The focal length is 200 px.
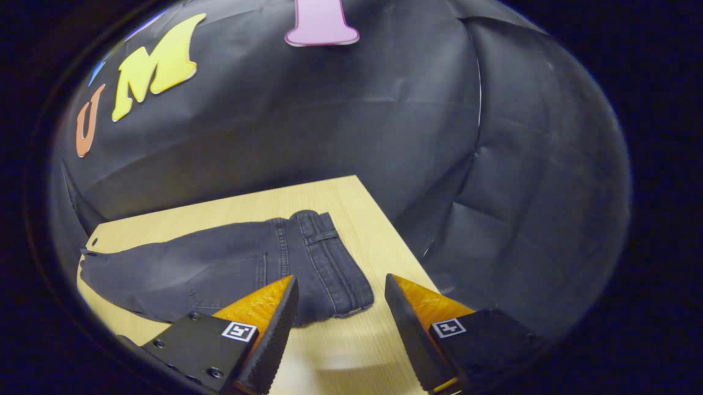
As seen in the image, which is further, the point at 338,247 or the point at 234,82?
the point at 234,82

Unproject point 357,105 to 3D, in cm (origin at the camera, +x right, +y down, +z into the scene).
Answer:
(1.8, -24.8, 41.9)

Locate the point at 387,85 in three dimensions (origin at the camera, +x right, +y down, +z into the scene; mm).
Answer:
(92, -310, 400)

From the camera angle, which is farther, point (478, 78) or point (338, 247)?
point (478, 78)

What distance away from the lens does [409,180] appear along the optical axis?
54.3cm

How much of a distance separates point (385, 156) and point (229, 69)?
46.5 cm

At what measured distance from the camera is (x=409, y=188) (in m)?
0.557

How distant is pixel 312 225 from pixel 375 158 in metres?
0.300

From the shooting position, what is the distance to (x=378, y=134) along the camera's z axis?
1.545 ft

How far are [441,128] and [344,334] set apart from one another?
548mm

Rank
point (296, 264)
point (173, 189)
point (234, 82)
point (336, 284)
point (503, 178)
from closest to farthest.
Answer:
point (336, 284) → point (296, 264) → point (234, 82) → point (173, 189) → point (503, 178)

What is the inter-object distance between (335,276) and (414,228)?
0.543 meters

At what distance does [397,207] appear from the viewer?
587 millimetres

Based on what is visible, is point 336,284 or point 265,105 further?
point 265,105

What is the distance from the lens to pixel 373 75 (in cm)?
37.8

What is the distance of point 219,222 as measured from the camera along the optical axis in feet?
1.142

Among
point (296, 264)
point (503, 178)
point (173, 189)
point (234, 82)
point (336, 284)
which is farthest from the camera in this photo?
point (503, 178)

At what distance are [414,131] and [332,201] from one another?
0.297m

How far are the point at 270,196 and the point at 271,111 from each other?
0.227 metres

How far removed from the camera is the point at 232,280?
0.192 m

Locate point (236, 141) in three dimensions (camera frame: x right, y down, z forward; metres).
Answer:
(-0.262, -0.150, 0.376)

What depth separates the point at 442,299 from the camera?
9.5 cm

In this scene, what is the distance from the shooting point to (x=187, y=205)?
0.418m
